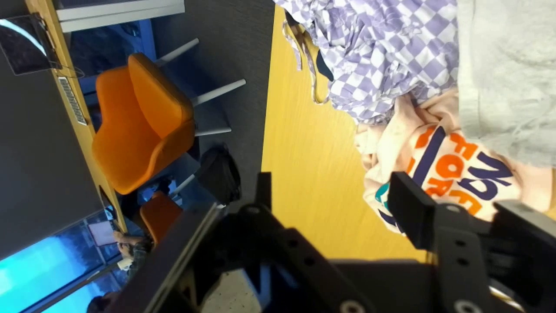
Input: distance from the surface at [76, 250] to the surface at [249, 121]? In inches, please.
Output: Approx. 89.9 in
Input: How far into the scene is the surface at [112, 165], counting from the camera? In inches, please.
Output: Approx. 73.5 in
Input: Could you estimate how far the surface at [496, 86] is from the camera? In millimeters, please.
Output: Approx. 214 mm
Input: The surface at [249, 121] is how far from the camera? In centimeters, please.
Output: Approx. 196.3 cm
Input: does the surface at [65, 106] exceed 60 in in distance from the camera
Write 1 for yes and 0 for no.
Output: 1
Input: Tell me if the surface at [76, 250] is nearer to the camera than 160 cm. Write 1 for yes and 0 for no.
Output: 0
